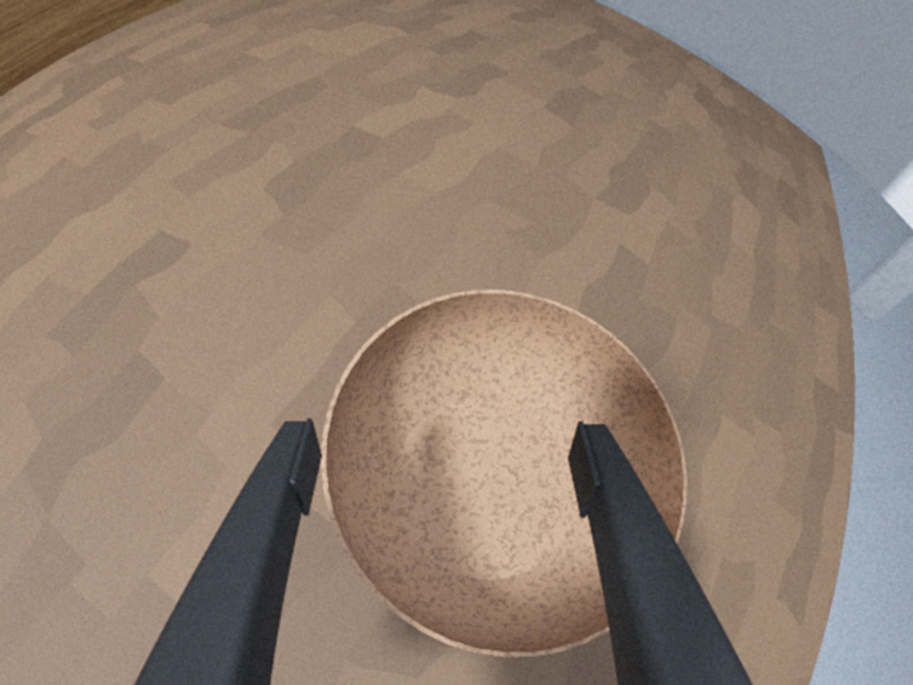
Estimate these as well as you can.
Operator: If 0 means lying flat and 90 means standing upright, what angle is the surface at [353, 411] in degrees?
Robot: 69
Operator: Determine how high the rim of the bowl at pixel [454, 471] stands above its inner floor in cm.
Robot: 5.0
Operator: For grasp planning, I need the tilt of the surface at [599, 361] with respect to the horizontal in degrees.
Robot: 79
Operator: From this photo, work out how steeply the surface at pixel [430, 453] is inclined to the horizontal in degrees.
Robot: 0
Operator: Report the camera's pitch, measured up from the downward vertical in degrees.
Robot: 32
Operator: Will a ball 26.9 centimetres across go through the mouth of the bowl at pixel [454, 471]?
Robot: nope
